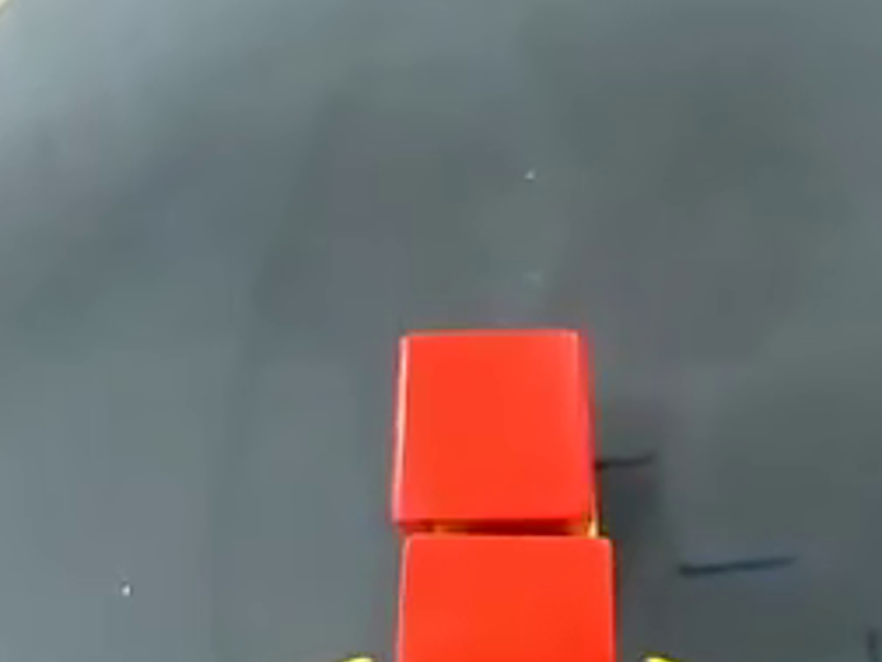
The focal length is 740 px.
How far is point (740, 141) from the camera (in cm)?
28.1
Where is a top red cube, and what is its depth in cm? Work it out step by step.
Location: (491, 408)
Opposite edges: (493, 334), (493, 530)
Span in pixels = 530 - 334 = 196 px
True span ~ 3.1 cm
Distance = focal length * true span / span in pixels = 740 * 3.1 / 196 = 11.7 cm
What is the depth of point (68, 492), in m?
0.23
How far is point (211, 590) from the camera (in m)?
0.22
